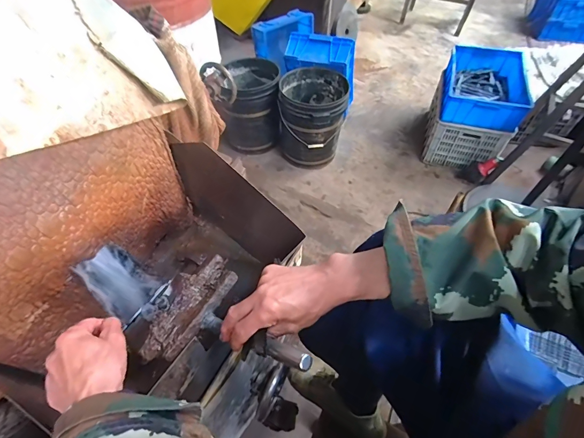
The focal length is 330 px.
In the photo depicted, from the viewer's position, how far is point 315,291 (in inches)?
15.29

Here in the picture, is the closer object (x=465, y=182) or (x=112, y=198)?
(x=112, y=198)

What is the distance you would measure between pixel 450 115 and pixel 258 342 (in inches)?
66.54

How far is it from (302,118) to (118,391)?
1537 mm

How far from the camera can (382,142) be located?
2.161 m

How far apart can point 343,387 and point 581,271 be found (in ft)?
1.695

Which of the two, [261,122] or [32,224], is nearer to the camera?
[32,224]

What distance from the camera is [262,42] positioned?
1998 mm

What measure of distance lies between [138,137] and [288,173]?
145.2cm

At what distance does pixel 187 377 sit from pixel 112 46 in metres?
0.491

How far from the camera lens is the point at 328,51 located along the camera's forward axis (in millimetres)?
1804

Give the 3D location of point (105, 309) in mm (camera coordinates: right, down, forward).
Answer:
(-327, 158, 557)

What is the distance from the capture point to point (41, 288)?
45.4 cm

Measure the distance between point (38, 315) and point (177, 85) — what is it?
0.429 metres

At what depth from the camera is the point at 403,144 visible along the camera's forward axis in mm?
2136

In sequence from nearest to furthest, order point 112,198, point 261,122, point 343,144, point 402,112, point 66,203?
point 66,203, point 112,198, point 261,122, point 343,144, point 402,112

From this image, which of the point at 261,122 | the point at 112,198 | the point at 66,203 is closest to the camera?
the point at 66,203

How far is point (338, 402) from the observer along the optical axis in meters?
0.669

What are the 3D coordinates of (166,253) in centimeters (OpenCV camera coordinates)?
(-28.5, 7.8, 72.4)

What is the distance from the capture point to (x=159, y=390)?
388mm

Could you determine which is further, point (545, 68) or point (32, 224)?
point (545, 68)

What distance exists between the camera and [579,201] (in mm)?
1764

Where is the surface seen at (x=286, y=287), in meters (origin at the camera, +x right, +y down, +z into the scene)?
(-0.007, 0.082, 0.391)
